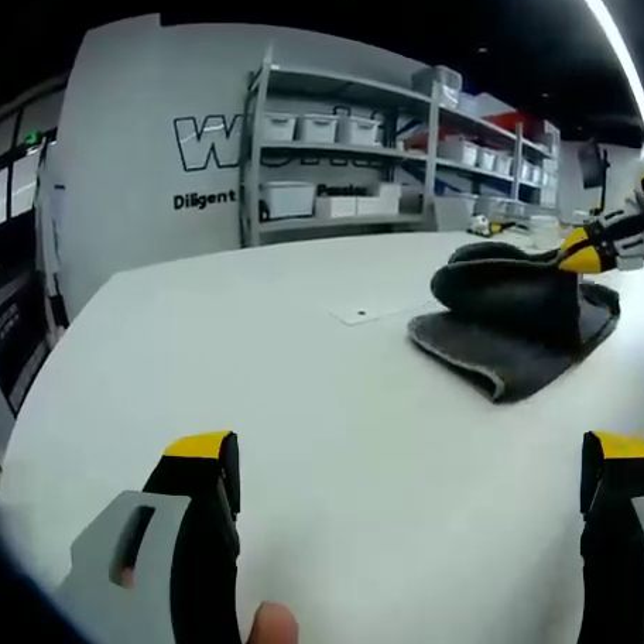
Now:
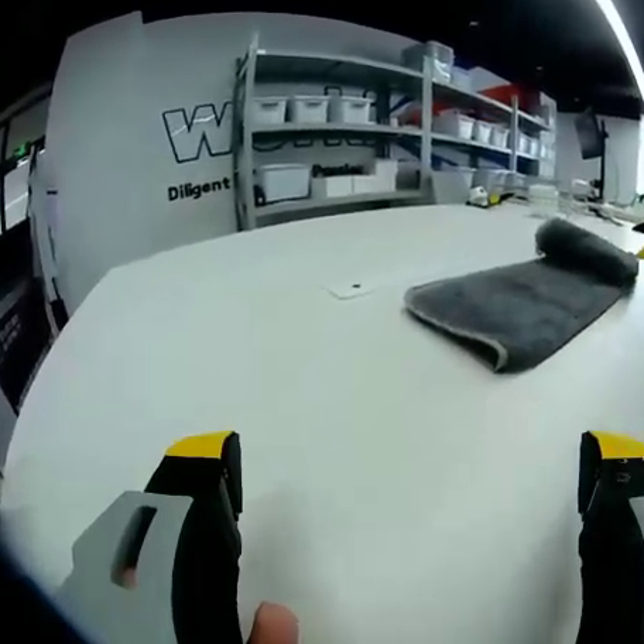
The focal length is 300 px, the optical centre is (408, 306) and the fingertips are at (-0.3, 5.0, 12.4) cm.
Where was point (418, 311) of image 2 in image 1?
[421, 341]
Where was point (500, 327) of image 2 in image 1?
[498, 359]
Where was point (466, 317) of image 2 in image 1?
[467, 348]
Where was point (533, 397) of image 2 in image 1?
[528, 426]
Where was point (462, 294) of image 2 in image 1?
[463, 325]
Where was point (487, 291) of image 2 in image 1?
[487, 323]
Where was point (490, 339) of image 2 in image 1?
[489, 371]
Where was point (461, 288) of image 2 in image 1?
[462, 320]
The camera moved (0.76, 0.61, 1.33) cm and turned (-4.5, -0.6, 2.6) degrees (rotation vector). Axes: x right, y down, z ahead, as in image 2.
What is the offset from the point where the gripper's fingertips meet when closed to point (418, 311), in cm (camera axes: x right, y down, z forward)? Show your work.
Match in image 1: (421, 341)
Lens distortion: small
Corrected for the turn = (421, 341) rotated by (4.5, 0.6, -2.6) degrees = (425, 317)
Disparity in x = 425 - 418 = 7 px, too small to triangulate
Estimated depth ~ 29.8 cm
Right of the camera = (x - centre x) * depth / focal length = (418 - 408) * 29.8 / 300 = 1.0 cm
Down from the camera = (y - centre y) * depth / focal length = (311 - 306) * 29.8 / 300 = 0.5 cm
Offset = (right, down, depth) - fingertips = (1.0, 0.5, 29.8) - (-0.3, 5.0, 12.4) = (1.3, -4.5, 17.4) cm
Between the fingers? no
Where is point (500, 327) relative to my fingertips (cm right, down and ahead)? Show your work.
Match in image 1: (498, 359)
Lens distortion: small
Corrected for the turn = (498, 359) rotated by (4.5, 0.6, -2.6) degrees = (502, 331)
Disparity in y = 331 - 327 = 4 px, too small to triangulate
Estimated depth ~ 26.4 cm
Right of the camera ~ 8.4 cm
Down from the camera ~ 1.9 cm
Offset = (right, down, depth) - fingertips = (8.4, 1.9, 26.4) - (-0.3, 5.0, 12.4) = (8.7, -3.1, 14.0) cm
Between the fingers? no
